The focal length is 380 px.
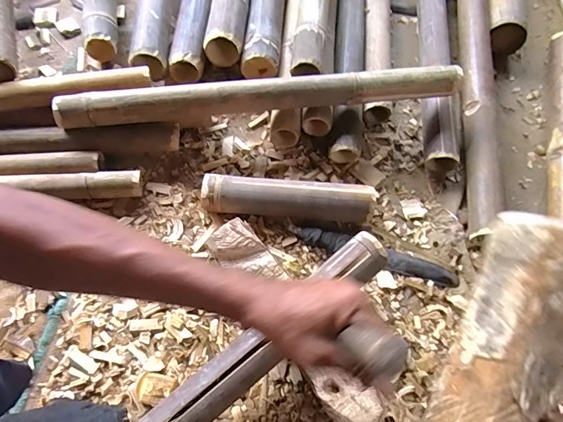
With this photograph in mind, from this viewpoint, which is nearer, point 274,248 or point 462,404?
point 462,404

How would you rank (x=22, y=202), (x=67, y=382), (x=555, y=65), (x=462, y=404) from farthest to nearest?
(x=555, y=65) → (x=67, y=382) → (x=22, y=202) → (x=462, y=404)

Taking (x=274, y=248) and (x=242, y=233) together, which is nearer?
(x=242, y=233)

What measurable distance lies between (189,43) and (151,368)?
0.541 metres

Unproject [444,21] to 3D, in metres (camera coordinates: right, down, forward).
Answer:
(0.325, -0.383, 0.794)

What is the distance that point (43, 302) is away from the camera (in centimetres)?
52.2

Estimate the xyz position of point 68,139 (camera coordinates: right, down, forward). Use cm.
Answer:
(-34.7, -11.7, 59.0)

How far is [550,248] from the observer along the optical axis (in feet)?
0.819

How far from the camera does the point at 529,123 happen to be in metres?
0.782

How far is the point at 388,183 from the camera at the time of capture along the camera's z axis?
679mm

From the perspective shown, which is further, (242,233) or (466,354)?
(242,233)

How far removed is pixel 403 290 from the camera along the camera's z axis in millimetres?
601

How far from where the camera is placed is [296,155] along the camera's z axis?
68.2cm

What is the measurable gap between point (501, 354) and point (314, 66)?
52.1 cm

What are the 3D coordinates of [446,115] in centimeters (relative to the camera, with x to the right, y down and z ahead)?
(28.4, -16.6, 68.4)

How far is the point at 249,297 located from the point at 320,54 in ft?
1.589

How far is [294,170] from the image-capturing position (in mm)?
664

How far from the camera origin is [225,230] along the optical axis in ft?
1.778

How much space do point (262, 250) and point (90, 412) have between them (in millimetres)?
300

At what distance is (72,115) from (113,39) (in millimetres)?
208

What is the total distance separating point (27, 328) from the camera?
50.5 cm

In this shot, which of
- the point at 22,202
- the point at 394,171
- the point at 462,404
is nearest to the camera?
the point at 462,404

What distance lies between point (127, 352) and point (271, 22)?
0.613 m
